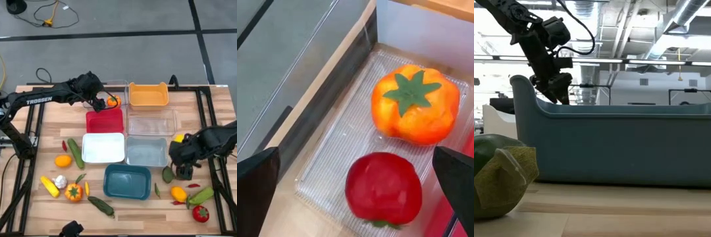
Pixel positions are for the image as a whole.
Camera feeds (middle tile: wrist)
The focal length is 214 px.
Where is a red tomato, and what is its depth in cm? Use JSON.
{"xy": [383, 188], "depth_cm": 16.9}
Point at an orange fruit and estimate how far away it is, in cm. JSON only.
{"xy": [413, 104], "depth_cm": 18.1}
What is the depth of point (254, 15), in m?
1.586
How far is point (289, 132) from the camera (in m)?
0.251
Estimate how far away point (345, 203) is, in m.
0.232
